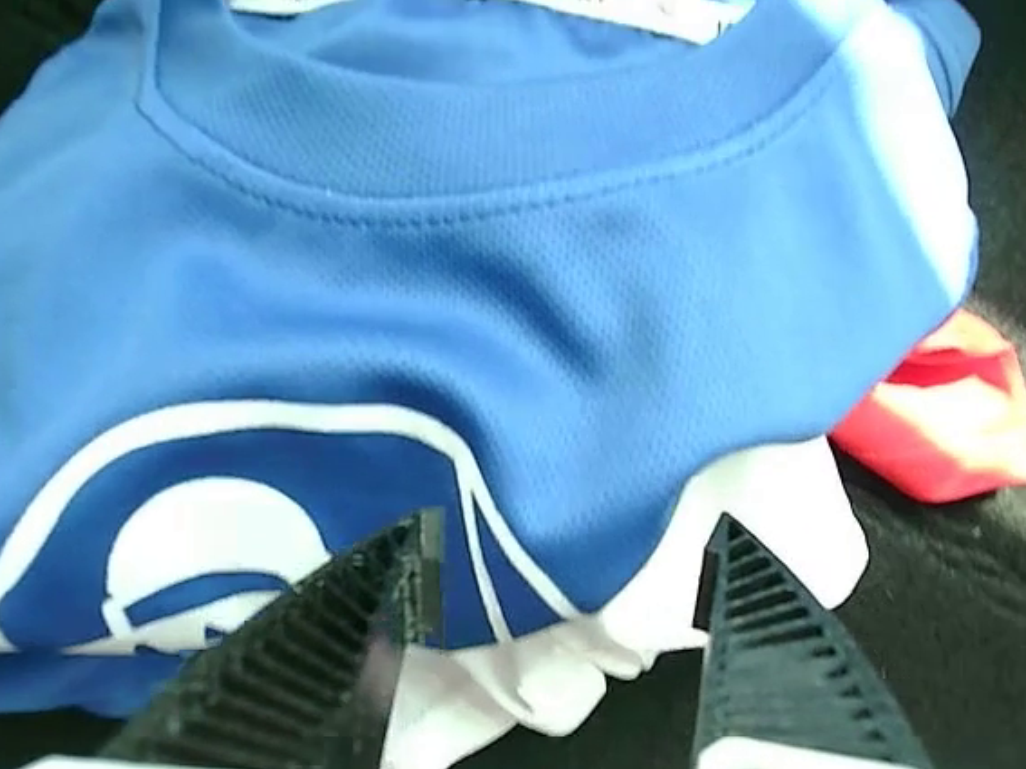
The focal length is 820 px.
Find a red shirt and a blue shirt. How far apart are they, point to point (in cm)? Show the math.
Red shirt: pixel (943, 418), depth ≈ 21.0 cm
Blue shirt: pixel (399, 290), depth ≈ 15.4 cm
Offset in the image plane ≈ 13.3 cm
Depth offset = 21.0 - 15.4 = 5.6 cm
Distance = √(offset in the image plane² + depth offset²) = √(13.3² + 5.6²) = 14.4 cm
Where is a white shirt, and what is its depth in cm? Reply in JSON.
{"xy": [545, 681], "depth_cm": 20.8}
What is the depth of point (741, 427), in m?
0.147
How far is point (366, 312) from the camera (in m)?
0.152
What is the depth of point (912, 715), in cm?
23.3
